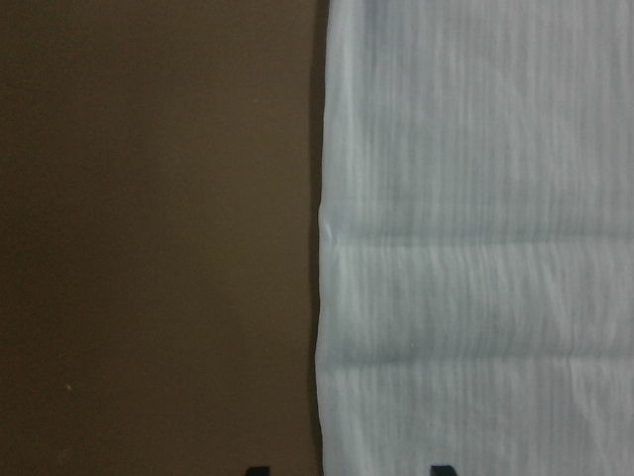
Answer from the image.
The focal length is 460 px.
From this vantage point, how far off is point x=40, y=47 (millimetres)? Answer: ~166 mm
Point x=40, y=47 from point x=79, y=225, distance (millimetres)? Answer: ~66 mm
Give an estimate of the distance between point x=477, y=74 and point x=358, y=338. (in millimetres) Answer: ~103 mm
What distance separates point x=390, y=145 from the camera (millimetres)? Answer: ~164 mm
